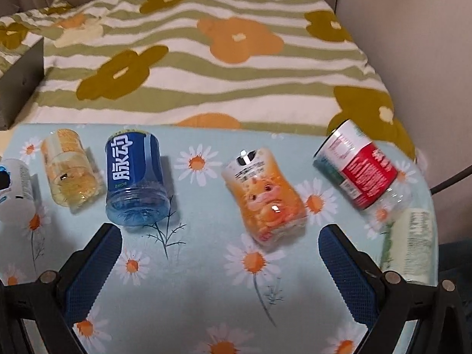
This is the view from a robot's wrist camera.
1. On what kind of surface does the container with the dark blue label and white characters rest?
A daisy-patterned light blue surface
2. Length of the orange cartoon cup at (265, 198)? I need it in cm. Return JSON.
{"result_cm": 8.3}
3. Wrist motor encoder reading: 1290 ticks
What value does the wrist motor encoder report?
1290 ticks
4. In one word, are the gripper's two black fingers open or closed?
Open
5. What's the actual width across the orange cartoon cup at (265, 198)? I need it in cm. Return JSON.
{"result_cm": 5.1}
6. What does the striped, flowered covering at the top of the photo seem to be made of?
It seems to be made of fabric.
